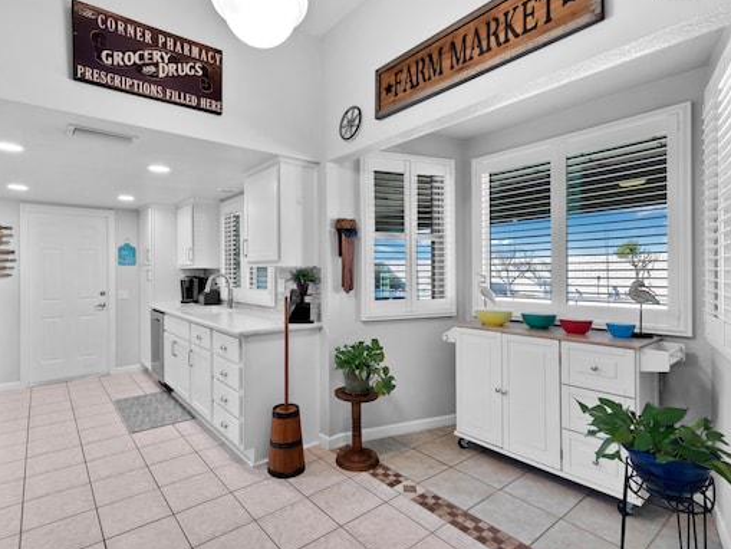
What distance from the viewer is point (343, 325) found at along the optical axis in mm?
3064

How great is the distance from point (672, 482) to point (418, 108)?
1.99m

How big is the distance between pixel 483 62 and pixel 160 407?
3955mm

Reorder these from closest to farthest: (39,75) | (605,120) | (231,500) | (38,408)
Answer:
(39,75) → (231,500) → (605,120) → (38,408)

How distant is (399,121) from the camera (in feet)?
7.89

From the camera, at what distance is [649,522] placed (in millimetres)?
2229

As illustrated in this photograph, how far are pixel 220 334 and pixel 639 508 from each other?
2849mm

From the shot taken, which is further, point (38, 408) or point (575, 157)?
point (38, 408)

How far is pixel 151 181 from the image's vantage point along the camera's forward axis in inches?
143

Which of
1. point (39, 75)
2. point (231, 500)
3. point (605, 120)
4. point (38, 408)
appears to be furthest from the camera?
point (38, 408)

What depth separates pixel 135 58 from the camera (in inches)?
85.6

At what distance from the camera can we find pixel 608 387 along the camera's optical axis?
91.5 inches

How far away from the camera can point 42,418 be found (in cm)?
350

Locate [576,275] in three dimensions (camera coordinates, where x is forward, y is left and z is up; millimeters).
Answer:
(2964, -1492, -6)

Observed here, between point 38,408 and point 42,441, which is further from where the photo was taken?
point 38,408

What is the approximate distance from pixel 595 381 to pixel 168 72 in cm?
303

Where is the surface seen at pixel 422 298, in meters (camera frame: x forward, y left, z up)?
(3.42, -0.47, -0.20)

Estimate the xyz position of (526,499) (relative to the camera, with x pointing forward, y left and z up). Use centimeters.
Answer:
(243, -94, -132)

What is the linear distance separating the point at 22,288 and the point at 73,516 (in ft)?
11.4

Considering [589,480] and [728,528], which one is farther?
[589,480]

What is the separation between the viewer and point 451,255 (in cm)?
352

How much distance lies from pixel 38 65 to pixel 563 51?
2.42m

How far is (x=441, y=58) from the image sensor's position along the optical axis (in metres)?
2.10
